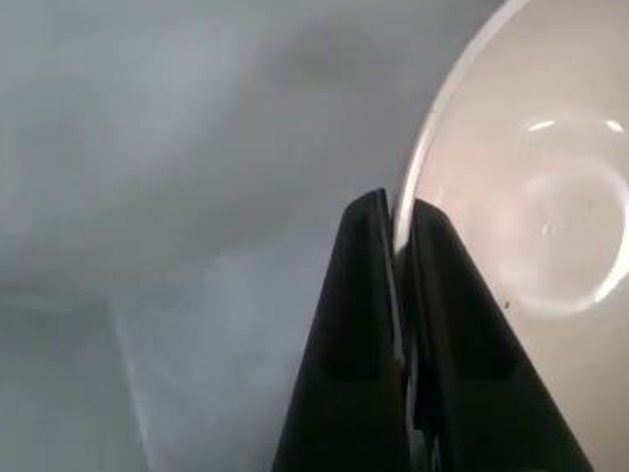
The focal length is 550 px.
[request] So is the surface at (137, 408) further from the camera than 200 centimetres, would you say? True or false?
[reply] false
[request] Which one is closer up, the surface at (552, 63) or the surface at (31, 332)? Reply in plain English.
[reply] Of the surface at (552, 63) and the surface at (31, 332), the shallower in depth is the surface at (552, 63).
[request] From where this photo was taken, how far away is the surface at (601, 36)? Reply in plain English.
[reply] Measured from the camera, the surface at (601, 36) is 14.0 centimetres away.
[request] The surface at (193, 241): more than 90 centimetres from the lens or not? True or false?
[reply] false
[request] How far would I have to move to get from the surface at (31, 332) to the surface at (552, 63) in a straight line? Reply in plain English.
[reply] Between the surface at (31, 332) and the surface at (552, 63), the distance is 53.0 centimetres.
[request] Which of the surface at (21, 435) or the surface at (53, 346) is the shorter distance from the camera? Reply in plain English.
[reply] Of the surface at (21, 435) and the surface at (53, 346), nearest the camera position is the surface at (21, 435).
